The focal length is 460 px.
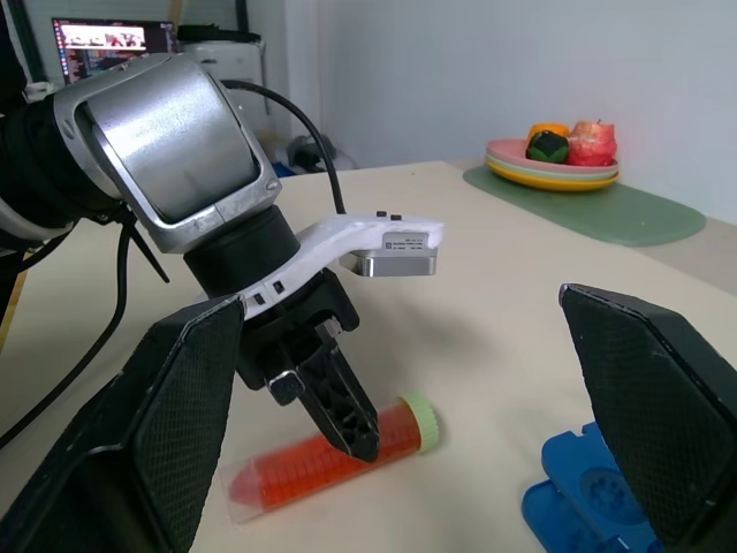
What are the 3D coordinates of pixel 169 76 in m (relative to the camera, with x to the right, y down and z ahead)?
(-0.072, -0.076, 0.170)

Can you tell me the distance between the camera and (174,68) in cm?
17.2

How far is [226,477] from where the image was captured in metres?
0.244

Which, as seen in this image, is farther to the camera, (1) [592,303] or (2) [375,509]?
(2) [375,509]

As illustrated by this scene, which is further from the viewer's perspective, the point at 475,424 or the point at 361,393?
the point at 475,424

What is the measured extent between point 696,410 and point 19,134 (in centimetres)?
25.1

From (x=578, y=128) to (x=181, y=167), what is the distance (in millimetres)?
682

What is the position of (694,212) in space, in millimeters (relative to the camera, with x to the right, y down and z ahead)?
(453, -88, 613)

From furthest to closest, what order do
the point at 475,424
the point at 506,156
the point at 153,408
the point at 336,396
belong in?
the point at 506,156
the point at 475,424
the point at 336,396
the point at 153,408

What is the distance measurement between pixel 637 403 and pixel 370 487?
194mm

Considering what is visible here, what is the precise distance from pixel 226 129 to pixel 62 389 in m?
0.225

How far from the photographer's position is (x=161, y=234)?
16.8cm

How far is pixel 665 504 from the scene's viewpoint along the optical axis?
6.9 centimetres

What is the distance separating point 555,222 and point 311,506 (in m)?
0.477

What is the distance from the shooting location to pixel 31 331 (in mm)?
354

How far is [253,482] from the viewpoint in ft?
0.727

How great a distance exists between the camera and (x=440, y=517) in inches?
8.97

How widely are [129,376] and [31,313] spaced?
1.287 feet

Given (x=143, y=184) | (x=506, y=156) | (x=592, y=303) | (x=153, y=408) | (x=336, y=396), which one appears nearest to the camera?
(x=153, y=408)

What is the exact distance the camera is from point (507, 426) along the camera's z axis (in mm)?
279

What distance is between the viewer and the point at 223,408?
85 millimetres

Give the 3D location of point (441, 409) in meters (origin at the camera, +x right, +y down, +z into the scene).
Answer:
(0.051, 0.084, 0.290)
